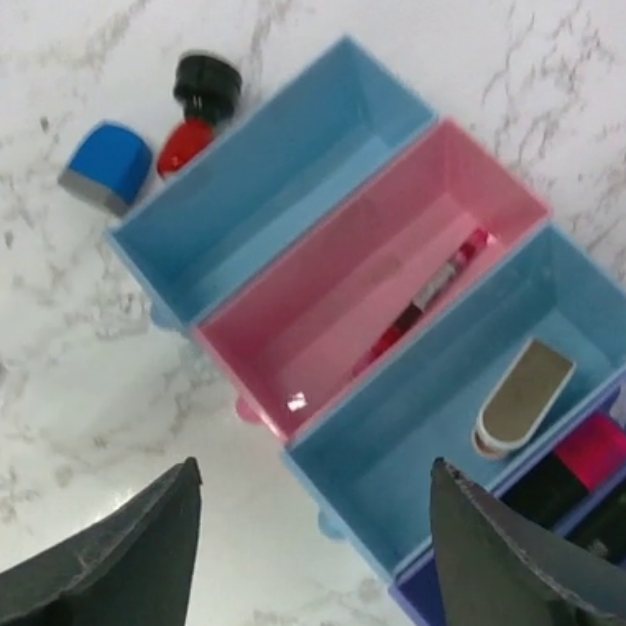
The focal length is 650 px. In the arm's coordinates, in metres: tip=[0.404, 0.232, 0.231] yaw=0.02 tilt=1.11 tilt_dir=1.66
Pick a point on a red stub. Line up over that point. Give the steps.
Red stub: pixel (191, 135)
Spot straight below the gripper: (366, 518)
Gap right in the image ≈ -0.099 m
Gap up in the image ≈ 0.227 m
Image right, in the arm's axes = (cos(yaw), sin(yaw)) = (cos(0.02), sin(0.02)) = (1.000, 0.020)
Image up, in the arm's axes = (-sin(yaw), cos(yaw)) = (-0.020, 1.000)
Move = gap right · image right + gap up · image up = -0.099 · (1.000, 0.020) + 0.227 · (-0.020, 1.000) = (-0.104, 0.225) m
New position = tip + move = (0.404, 0.232) + (-0.104, 0.225) = (0.300, 0.457) m
Length of the move = √((-0.104)² + 0.225²) = 0.248 m
Already lined up (within 0.02 m)? 0.248 ≥ 0.02, so no
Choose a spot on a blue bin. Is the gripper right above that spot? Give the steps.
Blue bin: pixel (283, 168)
Spot straight below the gripper: (366, 518)
Gap right in the image ≈ -0.045 m
Gap up in the image ≈ 0.207 m
Image right, in the arm's axes = (cos(yaw), sin(yaw)) = (cos(0.02), sin(0.02)) = (1.000, 0.020)
Image up, in the arm's axes = (-sin(yaw), cos(yaw)) = (-0.020, 1.000)
Move = gap right · image right + gap up · image up = -0.045 · (1.000, 0.020) + 0.207 · (-0.020, 1.000) = (-0.049, 0.206) m
New position = tip + move = (0.404, 0.232) + (-0.049, 0.206) = (0.355, 0.438) m
Length of the move = √((-0.049)² + 0.206²) = 0.212 m
Lined up (within 0.02 m)? 0.212 ≥ 0.02, so no
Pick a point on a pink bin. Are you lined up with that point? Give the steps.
Pink bin: pixel (289, 337)
Spot straight below the gripper: (366, 518)
Gap right in the image ≈ -0.043 m
Gap up in the image ≈ 0.105 m
Image right, in the arm's axes = (cos(yaw), sin(yaw)) = (cos(0.02), sin(0.02)) = (1.000, 0.020)
Image up, in the arm's axes = (-sin(yaw), cos(yaw)) = (-0.020, 1.000)
Move = gap right · image right + gap up · image up = -0.043 · (1.000, 0.020) + 0.105 · (-0.020, 1.000) = (-0.045, 0.104) m
New position = tip + move = (0.404, 0.232) + (-0.045, 0.104) = (0.359, 0.336) m
Length of the move = √((-0.045)² + 0.104²) = 0.113 m
Lined up (within 0.02 m)? 0.113 ≥ 0.02, so no
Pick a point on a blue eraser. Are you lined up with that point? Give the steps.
Blue eraser: pixel (107, 170)
Spot straight below the gripper: (366, 518)
Gap right in the image ≈ -0.156 m
Gap up in the image ≈ 0.215 m
Image right, in the arm's axes = (cos(yaw), sin(yaw)) = (cos(0.02), sin(0.02)) = (1.000, 0.020)
Image up, in the arm's axes = (-sin(yaw), cos(yaw)) = (-0.020, 1.000)
Move = gap right · image right + gap up · image up = -0.156 · (1.000, 0.020) + 0.215 · (-0.020, 1.000) = (-0.160, 0.212) m
New position = tip + move = (0.404, 0.232) + (-0.160, 0.212) = (0.244, 0.444) m
Length of the move = √((-0.160)² + 0.212²) = 0.266 m
Lined up (within 0.02 m)? 0.266 ≥ 0.02, so no
